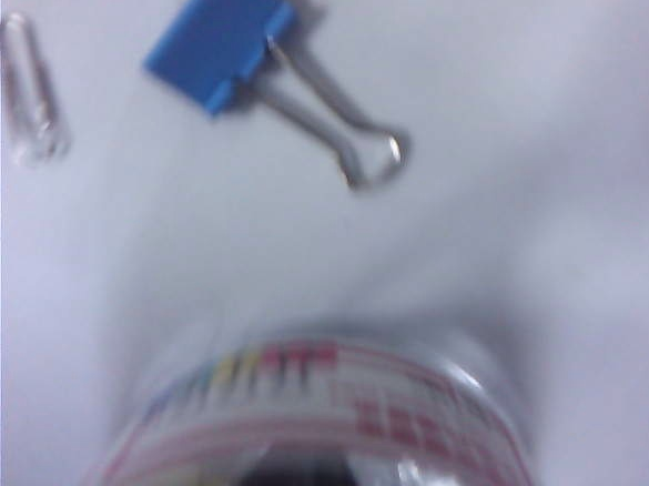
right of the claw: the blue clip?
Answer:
no
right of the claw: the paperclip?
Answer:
no
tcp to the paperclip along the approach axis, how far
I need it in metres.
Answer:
About 0.03 m.
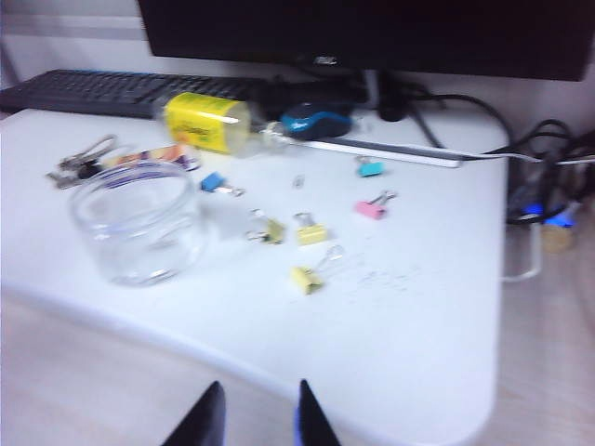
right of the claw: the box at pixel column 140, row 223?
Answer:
no
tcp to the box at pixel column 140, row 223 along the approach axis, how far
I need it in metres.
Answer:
About 0.24 m.
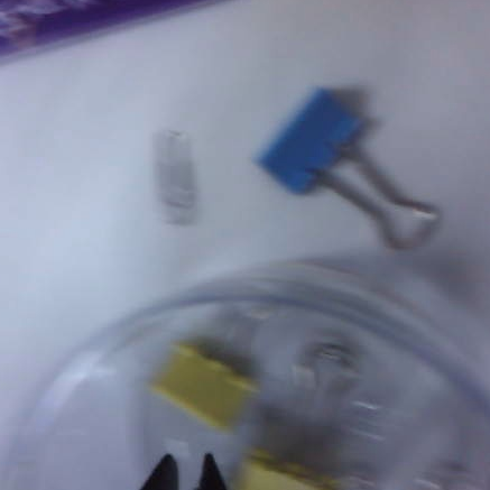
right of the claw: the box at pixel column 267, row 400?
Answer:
yes
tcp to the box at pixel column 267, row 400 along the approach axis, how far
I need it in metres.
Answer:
About 0.05 m.
